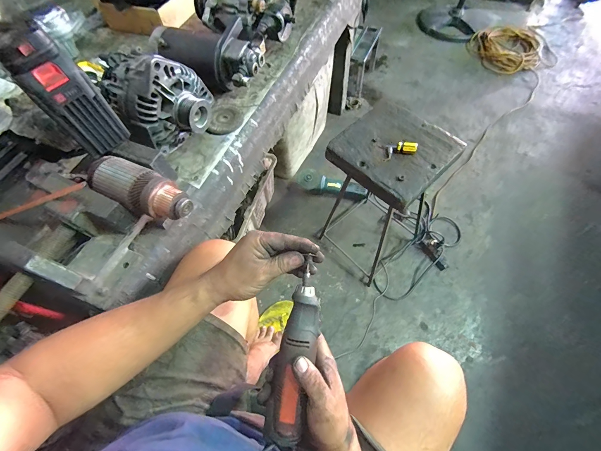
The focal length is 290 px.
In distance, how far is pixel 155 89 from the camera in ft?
1.62

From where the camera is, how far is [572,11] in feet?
5.92

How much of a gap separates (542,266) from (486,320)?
375mm

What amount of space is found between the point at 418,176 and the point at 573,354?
33.33 inches

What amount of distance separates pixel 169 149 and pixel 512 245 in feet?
4.07

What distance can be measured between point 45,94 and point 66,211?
162 mm

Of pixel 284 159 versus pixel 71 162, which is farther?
pixel 284 159

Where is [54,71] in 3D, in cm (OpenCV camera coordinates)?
(-32.8, -20.5, 38.1)

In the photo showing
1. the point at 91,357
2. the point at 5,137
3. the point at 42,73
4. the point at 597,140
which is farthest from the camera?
the point at 597,140

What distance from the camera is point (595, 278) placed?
108.5 centimetres

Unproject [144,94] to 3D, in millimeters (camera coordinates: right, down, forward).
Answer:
(-270, -226, 493)

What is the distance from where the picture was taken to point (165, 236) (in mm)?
514

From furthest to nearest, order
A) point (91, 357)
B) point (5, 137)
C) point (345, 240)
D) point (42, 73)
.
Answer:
point (345, 240) > point (5, 137) > point (42, 73) > point (91, 357)

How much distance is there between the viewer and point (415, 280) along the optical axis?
1.03 m

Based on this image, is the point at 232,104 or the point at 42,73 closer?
the point at 42,73

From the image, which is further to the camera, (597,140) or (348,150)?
(597,140)

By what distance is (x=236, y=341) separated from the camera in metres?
0.49

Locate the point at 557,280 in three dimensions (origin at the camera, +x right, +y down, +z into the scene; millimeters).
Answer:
(958, 206, 1065)

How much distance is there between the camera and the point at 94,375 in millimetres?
327

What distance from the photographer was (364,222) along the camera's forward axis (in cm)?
112.5

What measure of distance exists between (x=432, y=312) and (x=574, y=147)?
3.688ft

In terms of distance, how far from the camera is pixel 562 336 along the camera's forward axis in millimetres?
940

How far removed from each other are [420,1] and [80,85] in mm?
2363
